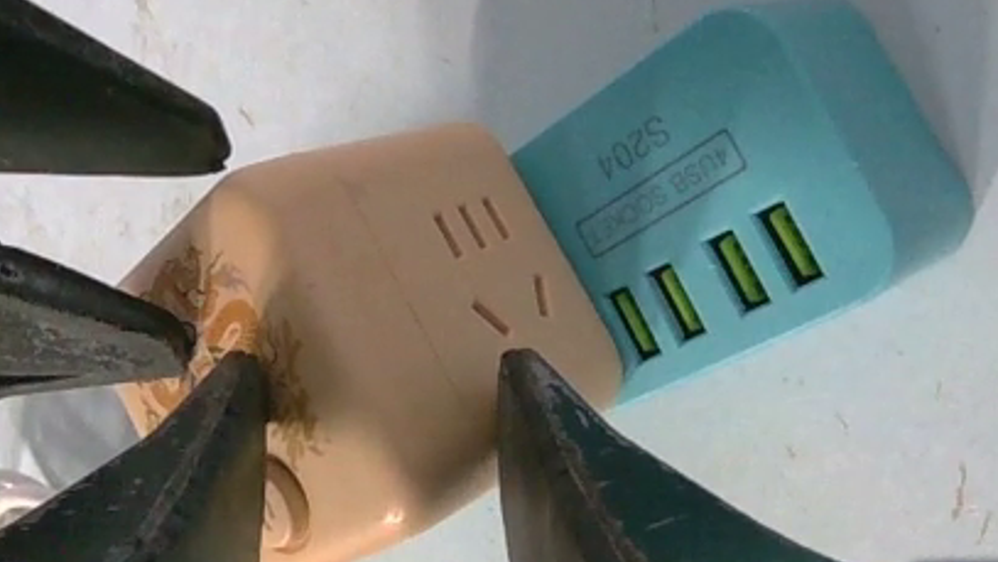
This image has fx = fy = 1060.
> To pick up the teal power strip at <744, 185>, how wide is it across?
Looks like 5.9 cm.
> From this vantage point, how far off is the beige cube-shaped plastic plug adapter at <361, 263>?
The depth is 15.2 cm.
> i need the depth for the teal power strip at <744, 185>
Approximately 15.8 cm.
